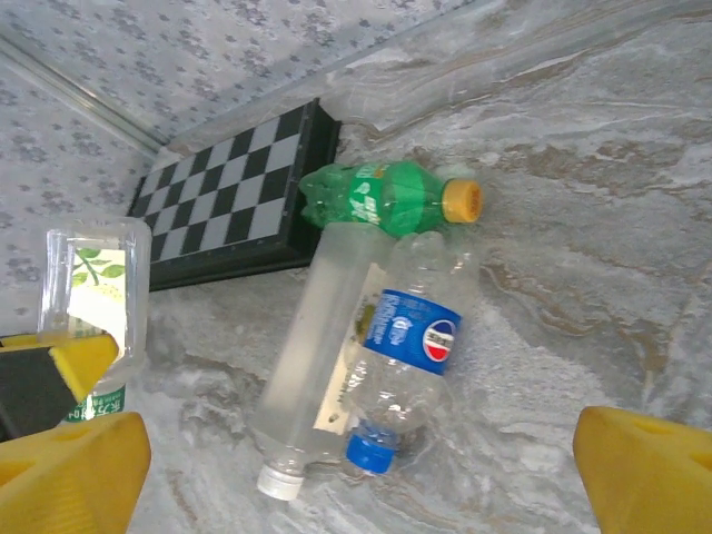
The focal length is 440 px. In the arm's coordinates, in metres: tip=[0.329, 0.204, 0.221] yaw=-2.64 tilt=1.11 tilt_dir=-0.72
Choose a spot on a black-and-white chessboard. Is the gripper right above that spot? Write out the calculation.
Black-and-white chessboard: pixel (220, 210)
Going straight down, the gripper lands at: (576, 490)
Offset right in the picture ≈ -0.285 m
Offset up in the picture ≈ 0.294 m
Picture right, in the arm's axes = (cos(yaw), sin(yaw)) = (cos(-2.64), sin(-2.64)) = (-0.877, -0.481)
Picture up, in the arm's axes = (-sin(yaw), cos(yaw)) = (0.481, -0.877)
Move = offset right · picture right + offset up · picture up = -0.285 · (-0.877, -0.481) + 0.294 · (0.481, -0.877) = (0.391, -0.121) m
Goal = tip + move = (0.329, 0.204) + (0.391, -0.121) = (0.720, 0.083) m
Distance to move = √(0.391² + (-0.121)²) = 0.409 m
Lined up (within 0.02 m)? 0.409 ≥ 0.02, so no
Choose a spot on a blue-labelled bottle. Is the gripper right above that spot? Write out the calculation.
Blue-labelled bottle: pixel (396, 384)
Going straight down, the gripper lands at: (576, 490)
Offset right in the picture ≈ -0.077 m
Offset up in the picture ≈ 0.061 m
Picture right, in the arm's axes = (cos(yaw), sin(yaw)) = (cos(-2.64), sin(-2.64)) = (-0.877, -0.481)
Picture up, in the arm's axes = (-sin(yaw), cos(yaw)) = (0.481, -0.877)
Move = offset right · picture right + offset up · picture up = -0.077 · (-0.877, -0.481) + 0.061 · (0.481, -0.877) = (0.097, -0.016) m
Goal = tip + move = (0.329, 0.204) + (0.097, -0.016) = (0.426, 0.188) m
Distance to move = √(0.097² + (-0.016)²) = 0.098 m
Lined up (within 0.02 m)? 0.098 ≥ 0.02, so no
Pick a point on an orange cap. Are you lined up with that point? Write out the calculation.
Orange cap: pixel (463, 199)
Going straight down, the gripper lands at: (576, 490)
Offset right in the picture ≈ -0.016 m
Offset up in the picture ≈ 0.177 m
Picture right, in the arm's axes = (cos(yaw), sin(yaw)) = (cos(-2.64), sin(-2.64)) = (-0.877, -0.481)
Picture up, in the arm's axes = (-sin(yaw), cos(yaw)) = (0.481, -0.877)
Move = offset right · picture right + offset up · picture up = -0.016 · (-0.877, -0.481) + 0.177 · (0.481, -0.877) = (0.099, -0.148) m
Goal = tip + move = (0.329, 0.204) + (0.099, -0.148) = (0.428, 0.056) m
Distance to move = √(0.099² + (-0.148)²) = 0.178 m
Lined up (within 0.02 m)? 0.178 ≥ 0.02, so no
